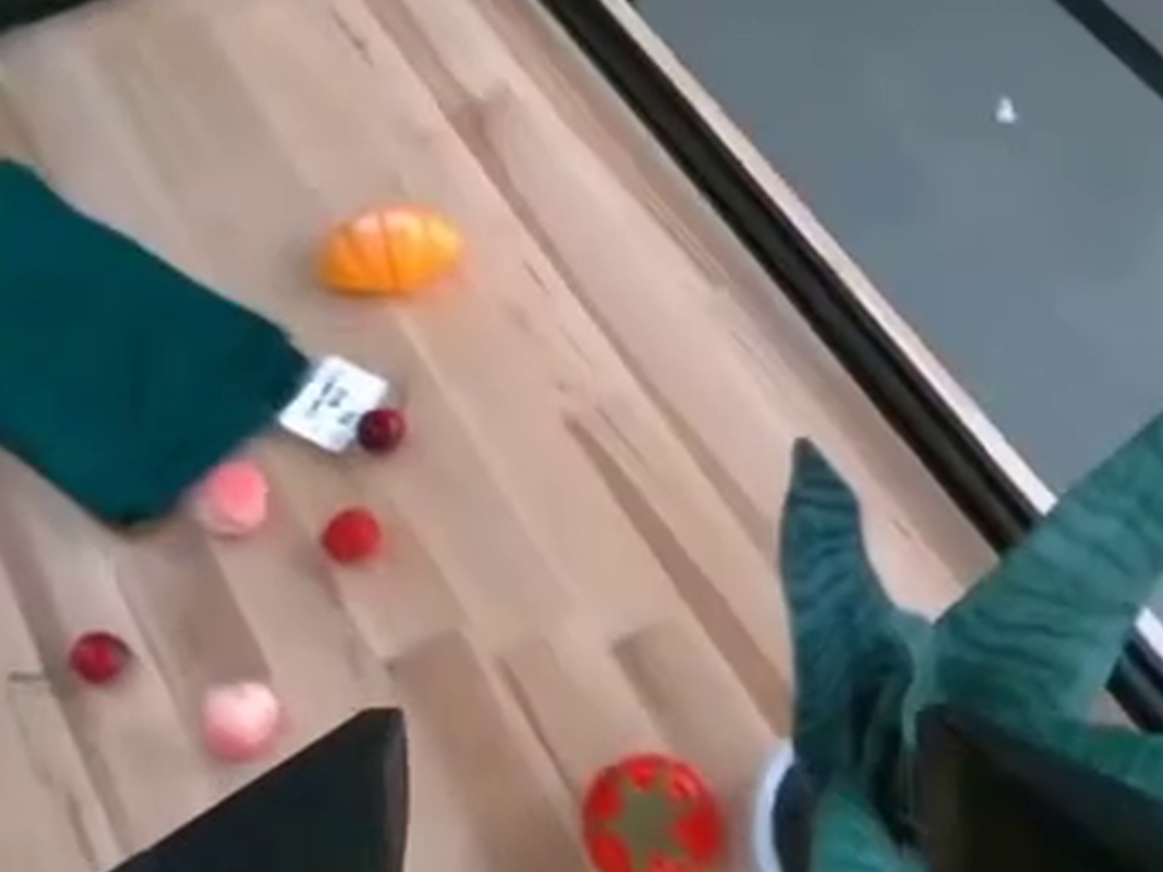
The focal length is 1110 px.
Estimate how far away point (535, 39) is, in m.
0.67
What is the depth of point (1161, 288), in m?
1.76
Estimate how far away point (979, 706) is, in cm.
34.1
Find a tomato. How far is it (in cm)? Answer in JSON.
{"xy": [644, 822], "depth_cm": 42.7}
